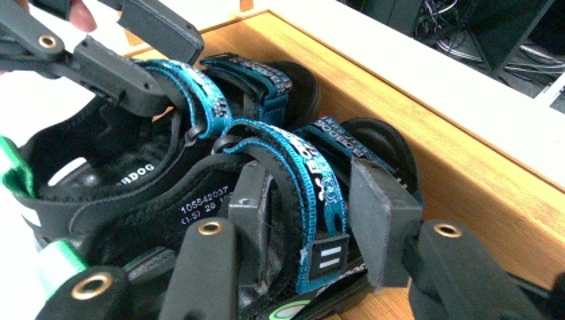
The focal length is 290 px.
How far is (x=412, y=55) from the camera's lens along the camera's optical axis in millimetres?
320

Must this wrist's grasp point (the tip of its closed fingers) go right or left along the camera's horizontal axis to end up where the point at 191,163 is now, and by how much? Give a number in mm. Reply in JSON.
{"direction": "left", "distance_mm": 49}

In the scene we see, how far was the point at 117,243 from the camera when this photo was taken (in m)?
0.093

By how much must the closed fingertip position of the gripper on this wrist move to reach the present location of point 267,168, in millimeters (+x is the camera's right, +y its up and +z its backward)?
(-13, 4, 25)

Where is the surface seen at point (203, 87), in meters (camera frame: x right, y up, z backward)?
(-0.036, 0.033, -0.131)

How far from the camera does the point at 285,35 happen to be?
33.5cm

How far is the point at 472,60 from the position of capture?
1536 millimetres

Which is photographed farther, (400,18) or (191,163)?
(400,18)

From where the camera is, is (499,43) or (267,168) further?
(499,43)

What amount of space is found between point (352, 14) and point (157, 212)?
376mm

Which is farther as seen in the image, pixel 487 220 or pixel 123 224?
pixel 487 220

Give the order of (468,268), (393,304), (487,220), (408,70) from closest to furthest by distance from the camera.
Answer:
(468,268), (393,304), (487,220), (408,70)

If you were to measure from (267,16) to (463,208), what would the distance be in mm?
304

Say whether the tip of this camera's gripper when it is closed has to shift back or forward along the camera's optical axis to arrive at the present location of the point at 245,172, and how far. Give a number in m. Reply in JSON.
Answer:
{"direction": "back", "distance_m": 0.028}

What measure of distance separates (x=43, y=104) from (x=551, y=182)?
16.76 inches

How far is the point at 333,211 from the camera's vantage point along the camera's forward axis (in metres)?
0.092

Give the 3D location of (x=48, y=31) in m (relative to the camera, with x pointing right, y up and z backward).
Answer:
(-0.088, 0.049, -0.109)

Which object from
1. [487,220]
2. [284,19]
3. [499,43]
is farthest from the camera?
[499,43]

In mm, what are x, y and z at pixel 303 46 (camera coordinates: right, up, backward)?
(24, 126, -322)

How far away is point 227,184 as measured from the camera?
0.101 meters

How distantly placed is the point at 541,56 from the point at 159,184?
2243mm

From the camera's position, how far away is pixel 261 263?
0.239ft

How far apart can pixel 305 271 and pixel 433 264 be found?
57 mm

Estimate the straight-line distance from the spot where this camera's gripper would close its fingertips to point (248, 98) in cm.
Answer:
6.9

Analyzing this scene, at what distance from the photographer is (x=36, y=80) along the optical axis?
0.281m

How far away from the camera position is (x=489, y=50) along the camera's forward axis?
140.0cm

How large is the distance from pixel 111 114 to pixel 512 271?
0.245 meters
